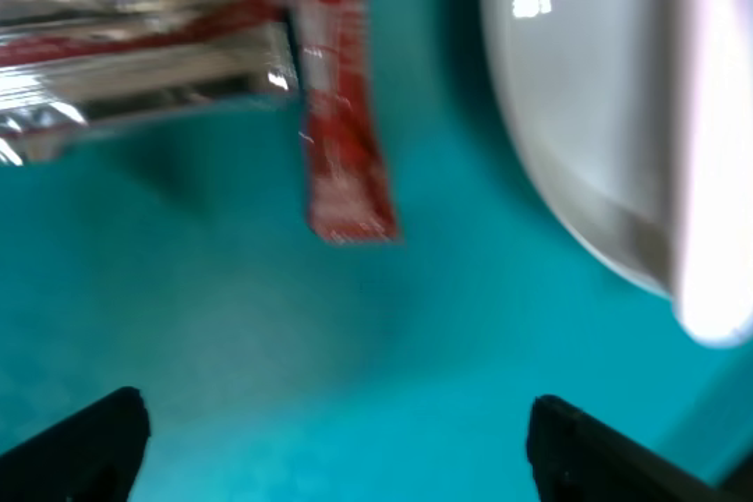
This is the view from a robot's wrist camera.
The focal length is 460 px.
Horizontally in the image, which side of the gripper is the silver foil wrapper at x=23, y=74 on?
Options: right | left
left
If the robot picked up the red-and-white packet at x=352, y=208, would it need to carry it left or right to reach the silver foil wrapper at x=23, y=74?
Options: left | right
left
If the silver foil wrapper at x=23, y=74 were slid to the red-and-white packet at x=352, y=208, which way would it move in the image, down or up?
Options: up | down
down
